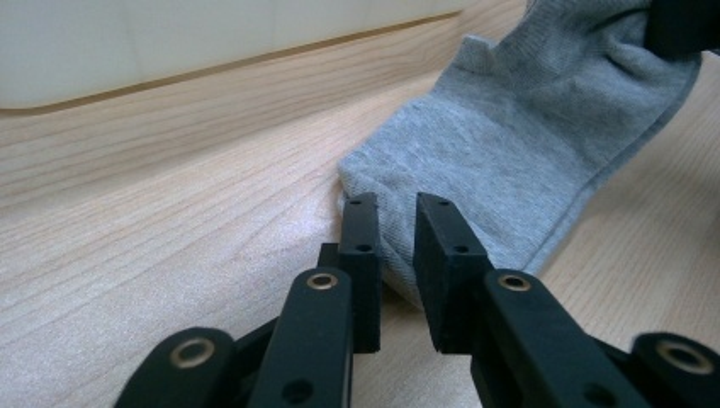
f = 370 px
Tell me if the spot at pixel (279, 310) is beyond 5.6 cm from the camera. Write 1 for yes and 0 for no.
1
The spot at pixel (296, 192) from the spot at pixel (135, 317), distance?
6.2 cm
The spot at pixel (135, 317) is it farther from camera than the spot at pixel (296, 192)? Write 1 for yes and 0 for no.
0
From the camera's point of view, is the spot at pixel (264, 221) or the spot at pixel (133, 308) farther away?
the spot at pixel (264, 221)
